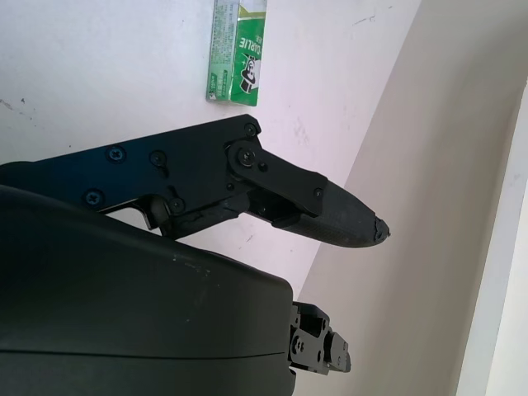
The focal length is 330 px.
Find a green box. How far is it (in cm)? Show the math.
Position in the image: (239, 20)
Opposite edges: (211, 48), (260, 53)
Apparent size = √((260 - 211)² + (53 - 48)²) = 49 px
Real size ≈ 4.2 cm
Depth = focal length · real size / apparent size = 330 · 4.2 / 49 = 28.3 cm
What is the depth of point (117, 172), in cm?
7.0
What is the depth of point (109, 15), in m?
0.20
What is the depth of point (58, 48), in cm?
17.9
